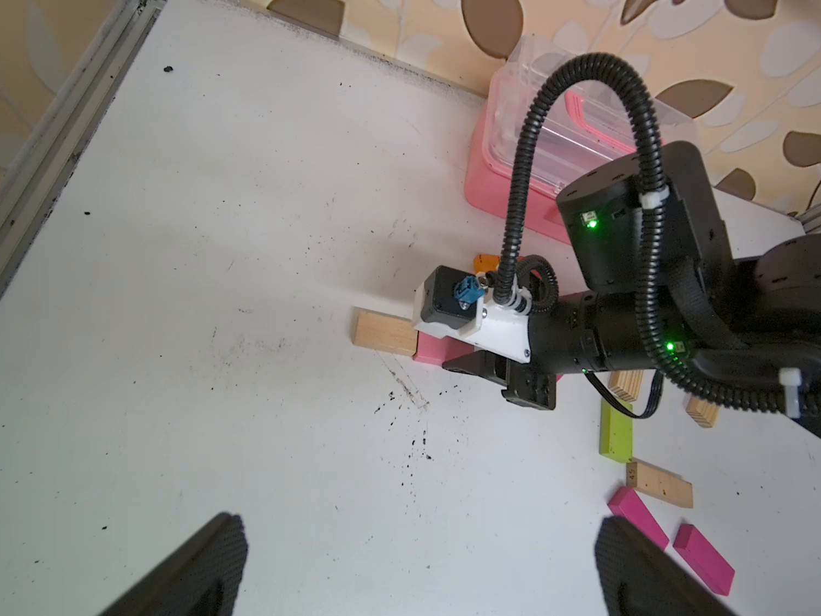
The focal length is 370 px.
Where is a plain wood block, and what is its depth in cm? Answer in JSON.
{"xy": [382, 333], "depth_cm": 34.4}
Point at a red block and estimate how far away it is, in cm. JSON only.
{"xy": [691, 544], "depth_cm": 36.8}
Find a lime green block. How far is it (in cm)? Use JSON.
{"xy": [618, 451], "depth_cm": 38.3}
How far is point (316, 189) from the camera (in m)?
0.39
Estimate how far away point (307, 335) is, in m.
0.34
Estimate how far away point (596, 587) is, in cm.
33.6
